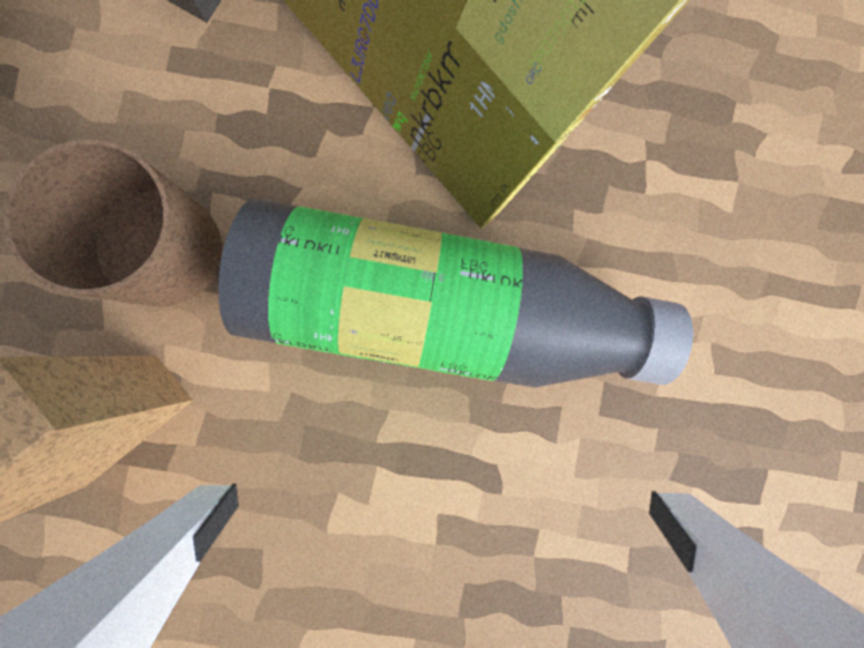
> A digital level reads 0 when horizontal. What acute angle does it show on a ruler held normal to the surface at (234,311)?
47 degrees.
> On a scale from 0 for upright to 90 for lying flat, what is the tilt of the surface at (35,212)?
0 degrees.
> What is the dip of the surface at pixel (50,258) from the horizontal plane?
90 degrees.
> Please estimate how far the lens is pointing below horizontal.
85 degrees.
